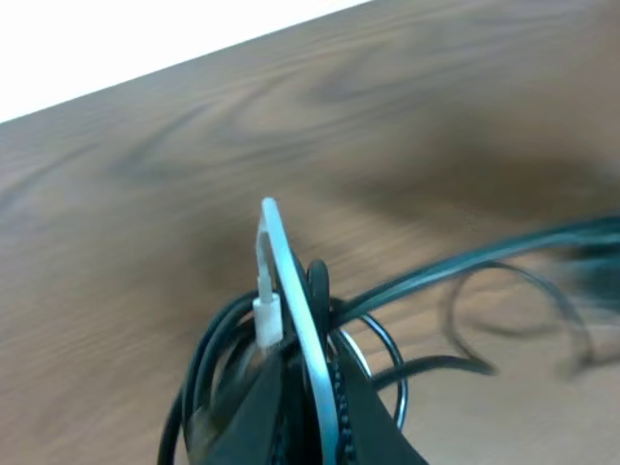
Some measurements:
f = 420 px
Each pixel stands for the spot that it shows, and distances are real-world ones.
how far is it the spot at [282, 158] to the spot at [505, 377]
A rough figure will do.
Approx. 10 inches
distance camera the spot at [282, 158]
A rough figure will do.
Approx. 15 inches
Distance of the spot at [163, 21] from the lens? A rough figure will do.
Approx. 15 inches
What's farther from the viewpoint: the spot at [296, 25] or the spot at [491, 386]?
The spot at [296, 25]
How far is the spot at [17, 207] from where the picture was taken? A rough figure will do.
Approx. 14 inches
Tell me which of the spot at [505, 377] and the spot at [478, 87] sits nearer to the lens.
The spot at [505, 377]
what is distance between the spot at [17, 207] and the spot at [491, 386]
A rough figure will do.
Approx. 16 inches
